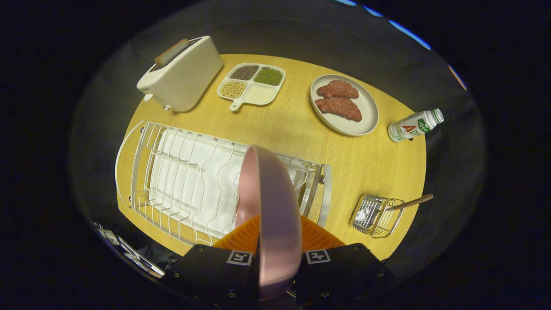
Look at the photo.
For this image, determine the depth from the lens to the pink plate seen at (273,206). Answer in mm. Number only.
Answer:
82
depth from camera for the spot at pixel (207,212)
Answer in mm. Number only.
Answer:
261
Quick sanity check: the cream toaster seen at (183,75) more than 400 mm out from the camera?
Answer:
no
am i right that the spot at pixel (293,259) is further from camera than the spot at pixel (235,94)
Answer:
no
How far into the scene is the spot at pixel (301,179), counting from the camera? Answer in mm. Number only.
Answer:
273
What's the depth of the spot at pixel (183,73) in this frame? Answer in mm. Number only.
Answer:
187
